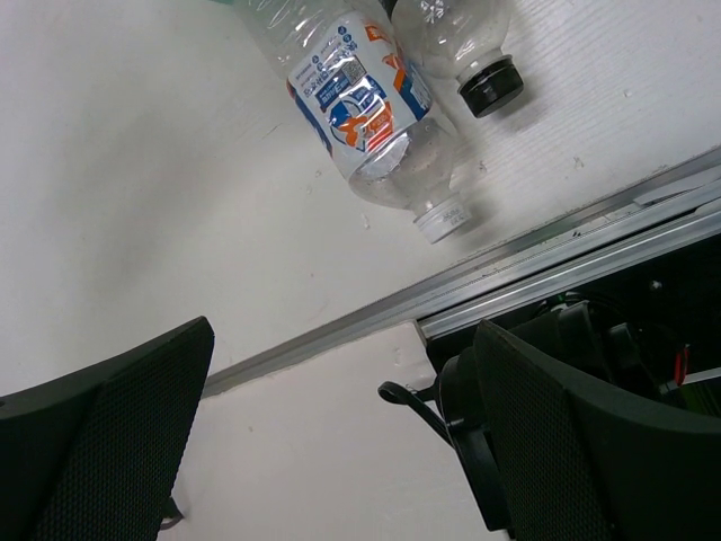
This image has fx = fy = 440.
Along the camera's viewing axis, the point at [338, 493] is 0.401 m out.
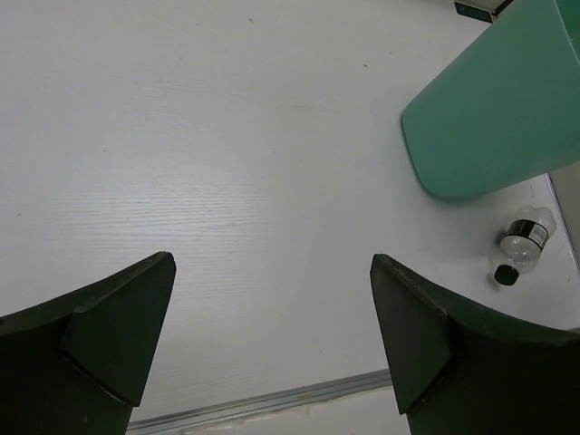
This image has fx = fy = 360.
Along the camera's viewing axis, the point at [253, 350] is 0.411 m out.
